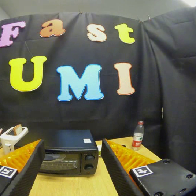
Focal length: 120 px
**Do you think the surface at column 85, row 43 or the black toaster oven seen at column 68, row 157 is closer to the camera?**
The black toaster oven seen at column 68, row 157

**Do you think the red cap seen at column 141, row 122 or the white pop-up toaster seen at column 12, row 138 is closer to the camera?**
The white pop-up toaster

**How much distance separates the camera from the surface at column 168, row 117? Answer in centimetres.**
81.1cm

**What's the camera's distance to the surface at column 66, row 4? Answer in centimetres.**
113.0cm

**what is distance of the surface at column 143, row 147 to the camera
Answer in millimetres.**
691mm

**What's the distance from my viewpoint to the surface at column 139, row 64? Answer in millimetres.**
990mm

